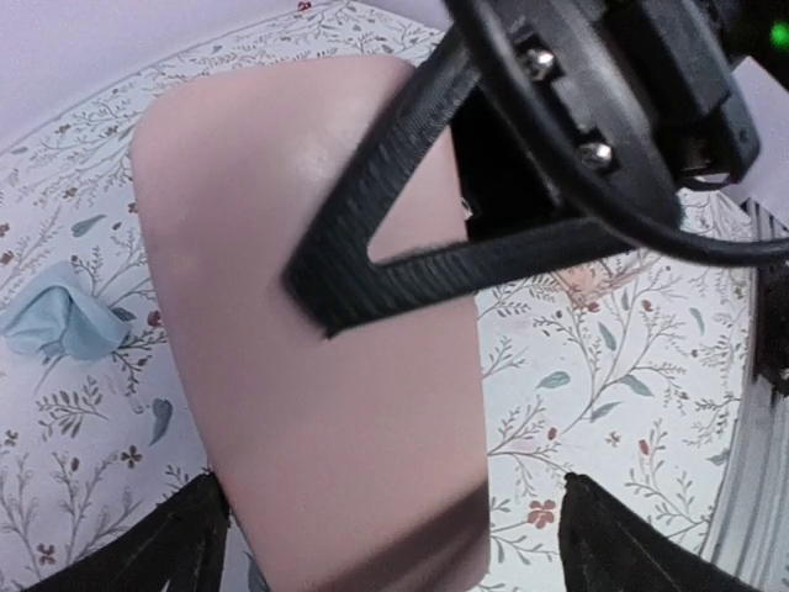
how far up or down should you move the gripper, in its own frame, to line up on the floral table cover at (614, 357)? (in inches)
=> 2.6in down
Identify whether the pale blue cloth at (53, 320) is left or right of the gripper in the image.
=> left
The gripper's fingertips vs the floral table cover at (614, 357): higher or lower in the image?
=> lower
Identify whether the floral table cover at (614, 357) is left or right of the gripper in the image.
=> right
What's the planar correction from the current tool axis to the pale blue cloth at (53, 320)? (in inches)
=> 8.6in left; 0.8in down
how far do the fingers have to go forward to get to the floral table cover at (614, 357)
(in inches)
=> ~6.1in
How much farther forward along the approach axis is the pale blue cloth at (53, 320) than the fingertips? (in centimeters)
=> ~11.8cm
